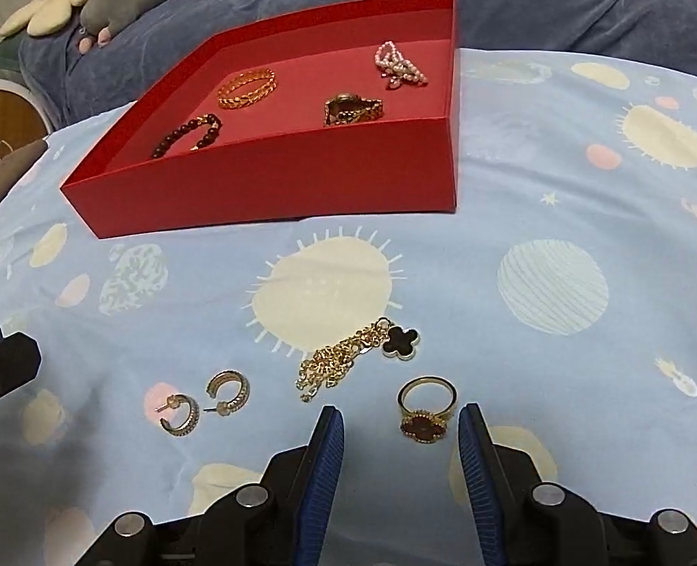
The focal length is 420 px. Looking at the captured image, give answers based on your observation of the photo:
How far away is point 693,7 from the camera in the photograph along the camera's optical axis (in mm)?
436

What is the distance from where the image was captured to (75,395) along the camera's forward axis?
179 mm

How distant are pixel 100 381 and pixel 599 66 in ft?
1.32

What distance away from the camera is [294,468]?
0.09 m

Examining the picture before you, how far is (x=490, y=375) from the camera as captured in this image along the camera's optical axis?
0.458 ft

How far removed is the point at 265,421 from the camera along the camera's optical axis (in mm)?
148

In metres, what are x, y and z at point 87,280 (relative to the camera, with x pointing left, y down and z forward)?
(0.168, -0.004, 0.233)

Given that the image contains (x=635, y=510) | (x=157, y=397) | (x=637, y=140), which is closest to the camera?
(x=635, y=510)

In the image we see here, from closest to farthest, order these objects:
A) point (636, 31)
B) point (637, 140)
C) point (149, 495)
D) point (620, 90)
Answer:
point (149, 495)
point (637, 140)
point (620, 90)
point (636, 31)

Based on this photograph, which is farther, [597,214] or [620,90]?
[620,90]

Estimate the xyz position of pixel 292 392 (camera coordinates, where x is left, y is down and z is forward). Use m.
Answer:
(0.022, 0.040, 0.154)

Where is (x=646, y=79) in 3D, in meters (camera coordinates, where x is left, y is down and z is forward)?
(-0.229, -0.169, 0.245)

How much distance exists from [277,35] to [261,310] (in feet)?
1.00

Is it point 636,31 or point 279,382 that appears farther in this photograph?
point 636,31

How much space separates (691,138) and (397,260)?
213mm

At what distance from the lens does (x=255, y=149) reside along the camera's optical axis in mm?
179

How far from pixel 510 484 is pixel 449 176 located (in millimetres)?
130

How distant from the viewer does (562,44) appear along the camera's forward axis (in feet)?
1.90

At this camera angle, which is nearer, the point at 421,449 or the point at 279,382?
the point at 421,449

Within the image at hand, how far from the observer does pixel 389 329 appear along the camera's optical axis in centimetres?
16.1

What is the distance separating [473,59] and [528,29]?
44.0 centimetres

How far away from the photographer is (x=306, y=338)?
0.17m

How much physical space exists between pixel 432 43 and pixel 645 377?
0.32m
